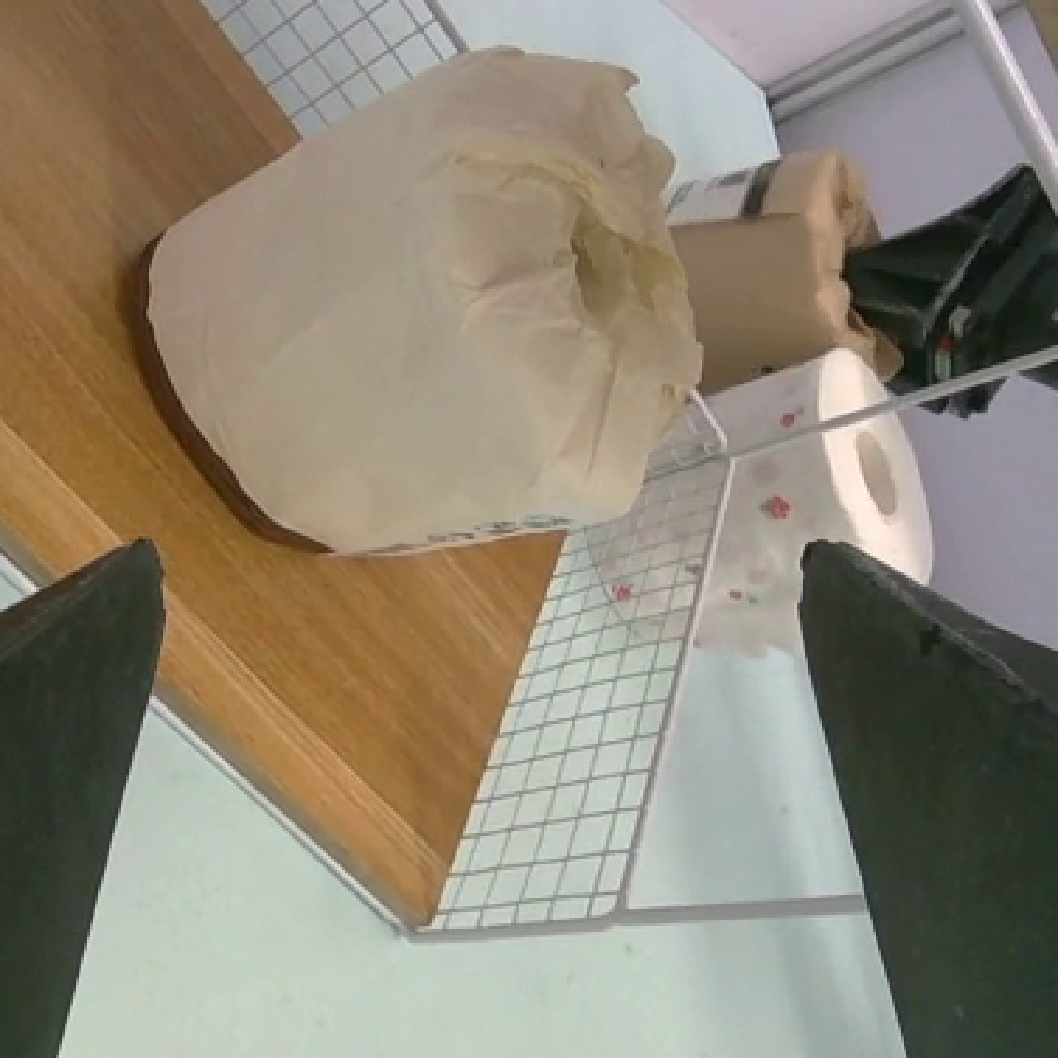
Which of the cream roll at column 425, row 315 or the white dotted roll at column 823, row 517 could the wrist camera touch with a shorter straight move? -> the cream roll
A horizontal scan of the image sees the cream roll at column 425, row 315 before the white dotted roll at column 823, row 517. At which edge, left or right, does the scan finish? -> right
Would the cream roll at column 425, row 315 need a longer hook than the white dotted roll at column 823, row 517 to pull it in to the camera? -> no
Would moving the gripper leftward in the image take it from the white dotted roll at column 823, row 517 toward the cream roll at column 425, row 315? -> yes
